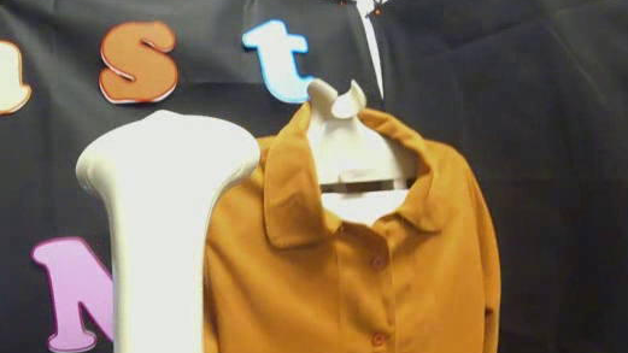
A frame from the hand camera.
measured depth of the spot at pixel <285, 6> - 1233 millimeters
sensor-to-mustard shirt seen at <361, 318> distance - 410 millimeters
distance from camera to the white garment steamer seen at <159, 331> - 104 millimeters
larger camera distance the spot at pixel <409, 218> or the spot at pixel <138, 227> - the spot at pixel <409, 218>
